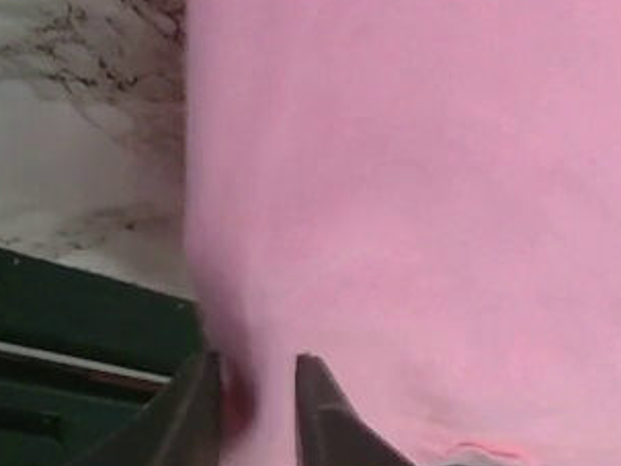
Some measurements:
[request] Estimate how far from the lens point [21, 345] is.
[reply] approximately 9.2 inches
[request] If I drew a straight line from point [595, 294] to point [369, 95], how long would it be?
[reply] approximately 5.1 inches
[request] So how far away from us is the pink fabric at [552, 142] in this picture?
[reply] approximately 10.6 inches
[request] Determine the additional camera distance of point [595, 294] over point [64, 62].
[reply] approximately 3.9 inches
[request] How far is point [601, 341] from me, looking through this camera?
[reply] approximately 12.2 inches
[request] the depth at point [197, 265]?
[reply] approximately 8.8 inches
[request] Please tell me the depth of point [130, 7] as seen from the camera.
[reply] approximately 8.0 inches
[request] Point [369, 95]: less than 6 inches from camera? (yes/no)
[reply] no
